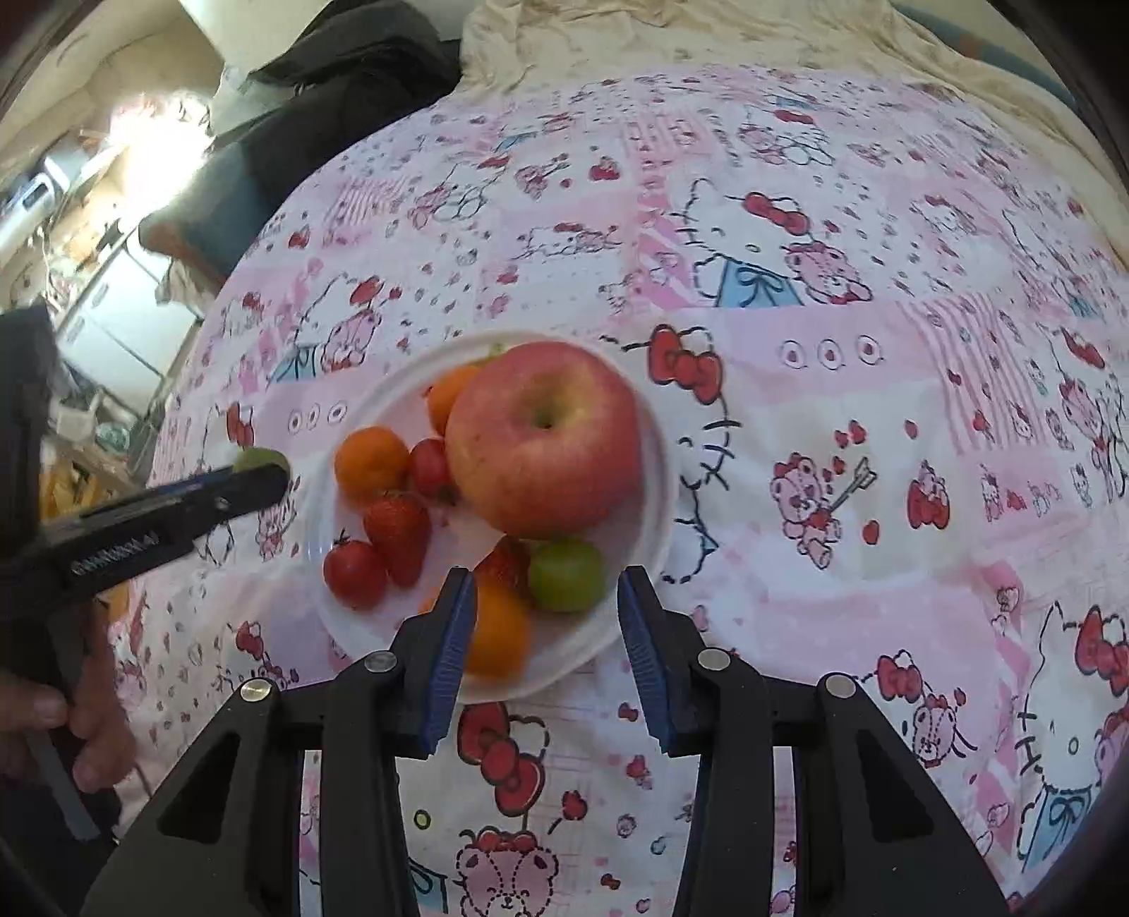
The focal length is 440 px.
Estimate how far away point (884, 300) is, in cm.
17.8
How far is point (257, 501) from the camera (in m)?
0.157
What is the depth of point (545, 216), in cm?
30.6
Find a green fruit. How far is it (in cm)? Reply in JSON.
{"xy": [566, 573], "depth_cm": 16.9}
